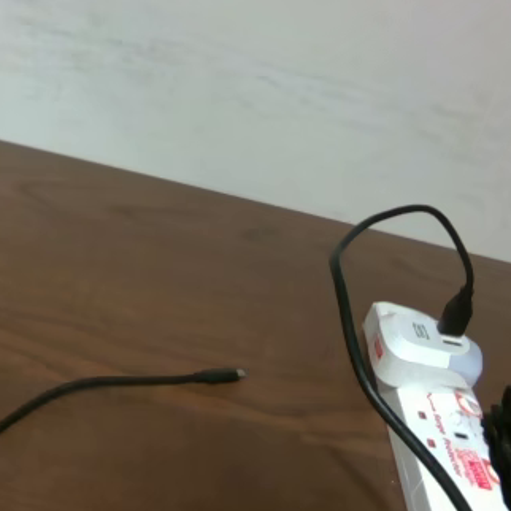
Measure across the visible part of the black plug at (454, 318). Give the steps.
Physical size: about 3.4 cm
Opposite edges: (448, 335), (467, 289)
Apparent size = sqrt((467 - 448)^2 + (335 - 289)^2) = 50 px
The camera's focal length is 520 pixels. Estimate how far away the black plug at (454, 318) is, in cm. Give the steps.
Depth = focal length * physical size / apparent size = 520 * 3.4 / 50 = 35.4 cm
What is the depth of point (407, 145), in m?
0.58
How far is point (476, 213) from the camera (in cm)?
60.5
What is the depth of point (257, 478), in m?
0.28
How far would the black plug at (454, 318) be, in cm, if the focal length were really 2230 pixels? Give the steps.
Depth = focal length * physical size / apparent size = 2230 * 3.4 / 50 = 151.6 cm
